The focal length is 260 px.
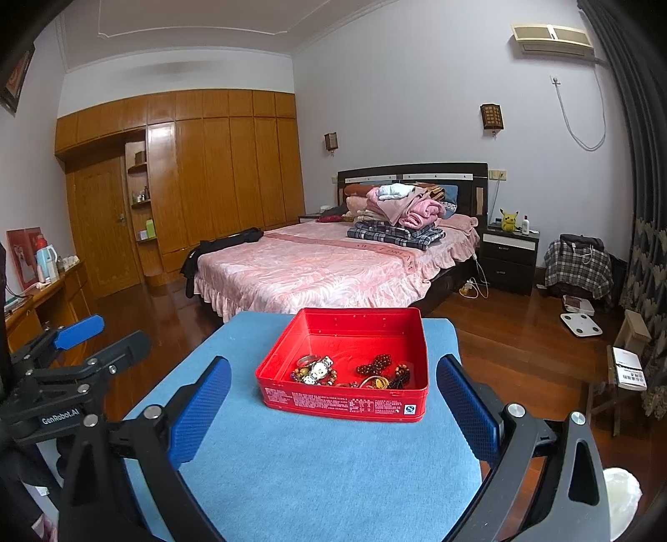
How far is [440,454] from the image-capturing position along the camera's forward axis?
24.8 centimetres

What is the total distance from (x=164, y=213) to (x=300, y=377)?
3.066m

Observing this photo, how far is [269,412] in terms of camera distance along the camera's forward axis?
0.349 metres

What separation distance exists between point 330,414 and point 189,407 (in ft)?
0.980

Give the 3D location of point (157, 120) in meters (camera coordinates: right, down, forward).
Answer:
(-2.137, -1.985, 2.068)

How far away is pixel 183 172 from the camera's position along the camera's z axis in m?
2.536

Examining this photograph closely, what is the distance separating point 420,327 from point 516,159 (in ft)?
7.125

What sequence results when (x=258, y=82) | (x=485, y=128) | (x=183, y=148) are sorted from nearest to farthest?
(x=485, y=128) → (x=183, y=148) → (x=258, y=82)

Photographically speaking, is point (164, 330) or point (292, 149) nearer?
point (164, 330)

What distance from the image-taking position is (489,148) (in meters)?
1.741

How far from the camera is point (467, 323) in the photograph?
4.623 feet

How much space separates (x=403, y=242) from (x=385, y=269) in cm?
35.2

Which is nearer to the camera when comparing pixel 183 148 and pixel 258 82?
pixel 183 148

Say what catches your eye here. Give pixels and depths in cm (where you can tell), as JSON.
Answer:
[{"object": "nightstand", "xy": [509, 254], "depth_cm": 161.8}, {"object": "wristwatch", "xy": [319, 369], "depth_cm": 41.3}, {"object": "blue-covered table", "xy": [317, 467], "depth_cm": 25.6}, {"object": "red tin box", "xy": [346, 407], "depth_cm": 31.7}, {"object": "small stool", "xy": [633, 332]}, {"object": "scale", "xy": [580, 324]}]

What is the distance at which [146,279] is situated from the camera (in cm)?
270.9

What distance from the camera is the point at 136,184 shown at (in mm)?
2318

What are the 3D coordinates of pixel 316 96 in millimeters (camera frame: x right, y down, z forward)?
(-244, -2707, 2965)

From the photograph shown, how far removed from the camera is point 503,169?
172.6cm
